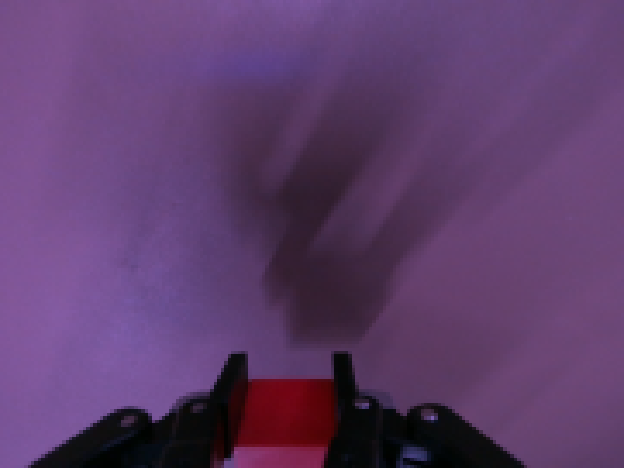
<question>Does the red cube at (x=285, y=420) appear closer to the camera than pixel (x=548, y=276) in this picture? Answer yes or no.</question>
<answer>Yes.</answer>
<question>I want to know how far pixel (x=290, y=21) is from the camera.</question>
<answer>12.4 centimeters or so.</answer>
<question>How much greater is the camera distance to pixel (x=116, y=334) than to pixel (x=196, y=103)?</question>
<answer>Just about 4.8 centimeters.</answer>
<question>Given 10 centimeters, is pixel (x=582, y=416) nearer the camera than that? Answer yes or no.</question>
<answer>No.</answer>
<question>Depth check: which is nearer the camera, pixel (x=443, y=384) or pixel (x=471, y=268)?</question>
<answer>Pixel (x=471, y=268), I think.</answer>
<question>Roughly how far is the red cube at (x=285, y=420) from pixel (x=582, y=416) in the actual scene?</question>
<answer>20.8 centimeters</answer>
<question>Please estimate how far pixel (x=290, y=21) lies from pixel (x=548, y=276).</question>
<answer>Roughly 16.0 centimeters in a straight line.</answer>
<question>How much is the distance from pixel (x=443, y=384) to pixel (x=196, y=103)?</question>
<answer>Roughly 19.0 centimeters in a straight line.</answer>
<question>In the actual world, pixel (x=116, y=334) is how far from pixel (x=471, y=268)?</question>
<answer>Straight line: 17.2 centimeters.</answer>
